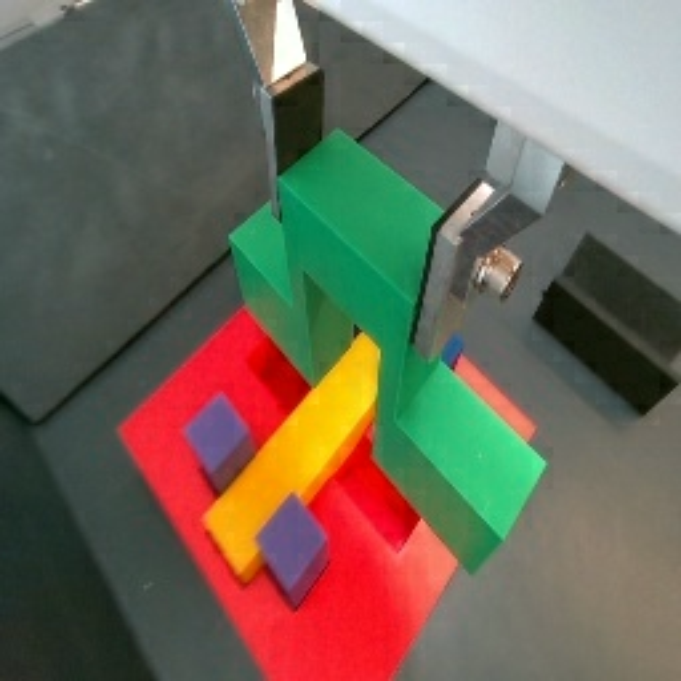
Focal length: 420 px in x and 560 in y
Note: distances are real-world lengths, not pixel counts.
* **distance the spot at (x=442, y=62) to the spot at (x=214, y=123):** 0.414 meters
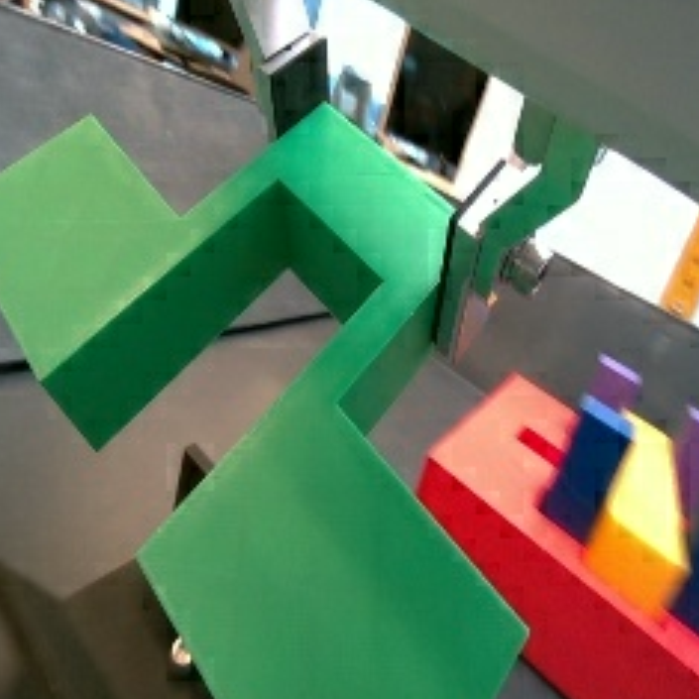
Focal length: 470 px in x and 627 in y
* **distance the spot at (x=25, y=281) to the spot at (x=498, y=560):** 0.250 meters
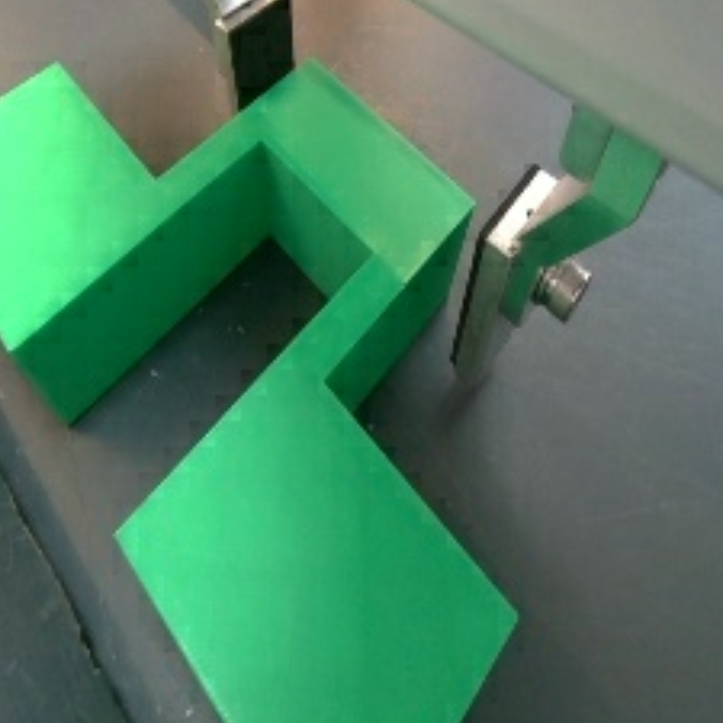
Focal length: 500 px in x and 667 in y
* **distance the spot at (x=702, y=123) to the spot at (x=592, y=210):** 0.044 meters
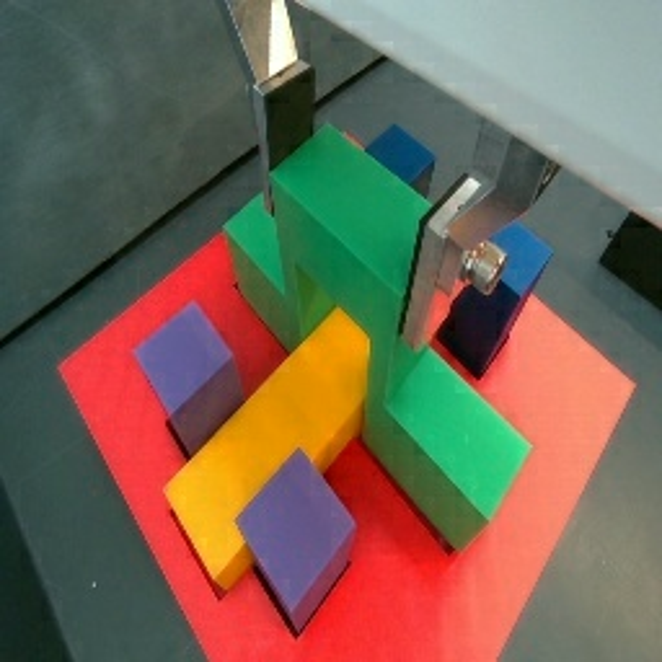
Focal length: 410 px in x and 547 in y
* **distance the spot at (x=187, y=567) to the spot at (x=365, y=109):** 0.360 meters
